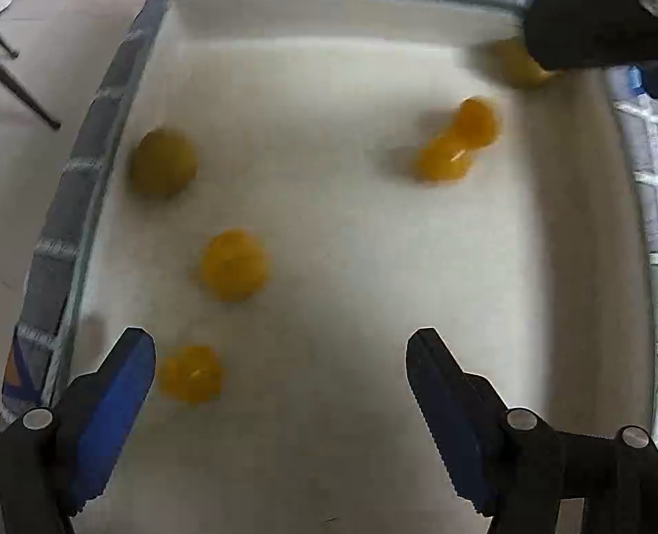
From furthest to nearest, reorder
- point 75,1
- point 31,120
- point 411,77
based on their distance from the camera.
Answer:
1. point 75,1
2. point 31,120
3. point 411,77

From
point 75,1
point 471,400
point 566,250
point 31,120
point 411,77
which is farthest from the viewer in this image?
point 75,1

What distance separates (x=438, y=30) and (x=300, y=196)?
110 mm

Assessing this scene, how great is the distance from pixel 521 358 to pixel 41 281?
0.210m

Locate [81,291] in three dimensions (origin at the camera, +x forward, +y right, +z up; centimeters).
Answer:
(12.9, -8.5, -1.1)

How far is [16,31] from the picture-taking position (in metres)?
0.914

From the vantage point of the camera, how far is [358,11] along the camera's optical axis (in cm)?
17.3

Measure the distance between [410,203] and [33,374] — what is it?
0.593 feet

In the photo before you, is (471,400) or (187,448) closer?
(471,400)

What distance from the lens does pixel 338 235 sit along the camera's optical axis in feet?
0.534

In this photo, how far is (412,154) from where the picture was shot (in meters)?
0.172

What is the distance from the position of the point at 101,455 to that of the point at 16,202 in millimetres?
987

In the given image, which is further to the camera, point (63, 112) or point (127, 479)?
point (63, 112)

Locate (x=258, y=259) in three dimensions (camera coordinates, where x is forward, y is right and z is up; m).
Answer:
(0.145, -0.024, 0.002)

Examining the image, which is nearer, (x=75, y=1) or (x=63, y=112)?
(x=63, y=112)

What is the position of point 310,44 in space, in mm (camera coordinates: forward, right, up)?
(189, -7, 110)

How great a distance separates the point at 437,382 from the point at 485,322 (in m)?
0.066

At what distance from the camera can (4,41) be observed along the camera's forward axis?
0.824m

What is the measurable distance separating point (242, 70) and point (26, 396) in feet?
0.612

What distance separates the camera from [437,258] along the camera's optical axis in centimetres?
16.1

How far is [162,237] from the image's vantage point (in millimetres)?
163

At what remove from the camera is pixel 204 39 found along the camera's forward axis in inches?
7.42

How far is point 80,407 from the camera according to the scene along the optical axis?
0.072m
